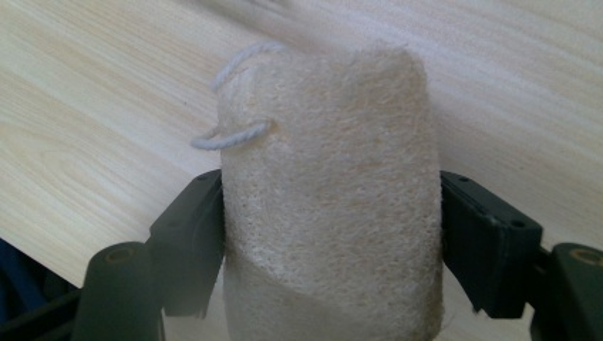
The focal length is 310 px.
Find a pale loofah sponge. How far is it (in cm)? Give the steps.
Location: (333, 273)
Edge pixels: (224, 200), (438, 193)
Size in pixels = √((438 − 224)² + (200 − 193)²) = 214 px
Physical size ≈ 5.3 cm
Distance from the camera = focal length × physical size ÷ size in pixels = 310 × 5.3 ÷ 214 = 7.7 cm
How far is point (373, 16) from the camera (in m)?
0.12
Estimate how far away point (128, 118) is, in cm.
15.5
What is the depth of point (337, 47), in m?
0.12
